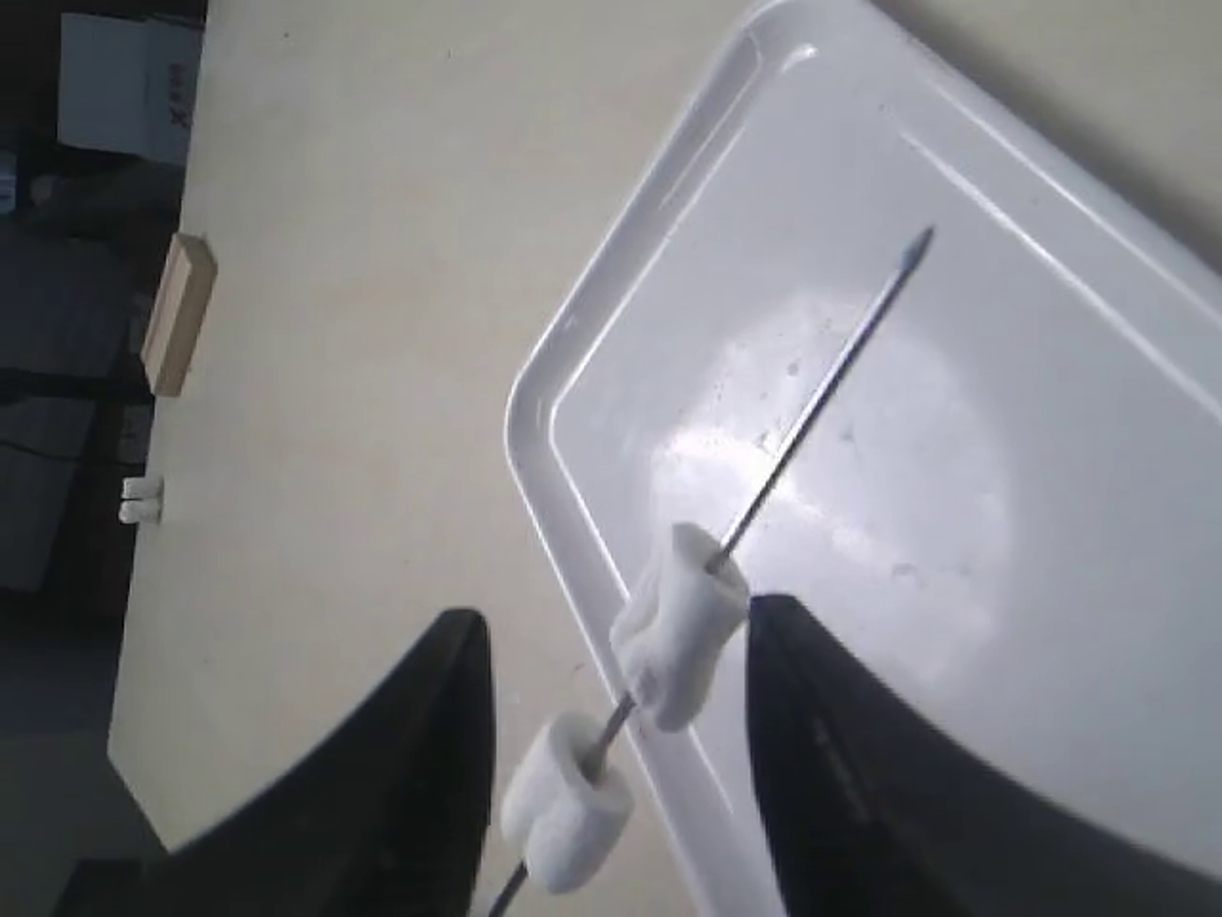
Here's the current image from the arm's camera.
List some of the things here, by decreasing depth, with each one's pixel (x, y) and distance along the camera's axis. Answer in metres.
white plastic part: [147, 486], 0.751 m
white plastic part: [138, 511], 0.738 m
wooden block: [188, 279], 0.693 m
white tray: [1009, 509], 0.204 m

